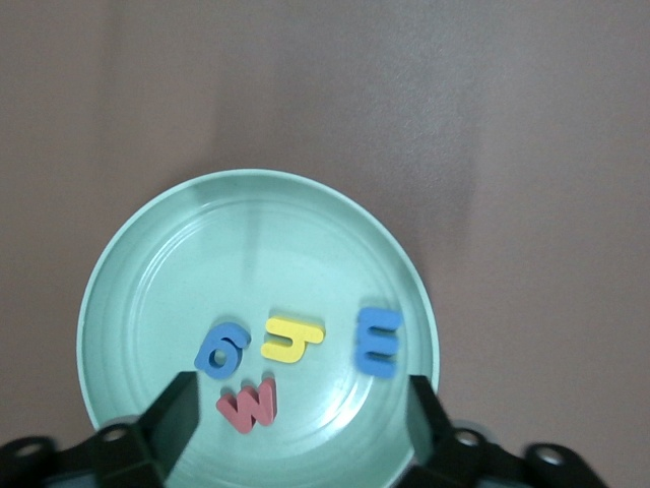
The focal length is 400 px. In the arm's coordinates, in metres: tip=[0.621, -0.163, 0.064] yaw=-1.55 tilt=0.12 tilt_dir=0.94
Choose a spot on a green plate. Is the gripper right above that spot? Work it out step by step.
Green plate: at (242, 246)
Spot straight below the gripper: (321, 354)
Error right in the picture ~ -0.046 m
Error up in the picture ~ 0.063 m
Picture right, in the arm's axes = (cos(yaw), sin(yaw)) = (cos(-1.55), sin(-1.55)) = (0.021, -1.000)
Picture up, in the arm's axes = (-sin(yaw), cos(yaw)) = (1.000, 0.021)
Move = error right * picture right + error up * picture up = -0.046 * (0.021, -1.000) + 0.063 * (1.000, 0.021) = (0.062, 0.047) m
Target = tip + move = (0.621, -0.163) + (0.062, 0.047) = (0.683, -0.116) m
Length of the move = sqrt(0.062**2 + 0.047**2) = 0.078 m
Lined up (within 0.02 m)? 0.078 >= 0.02, so no
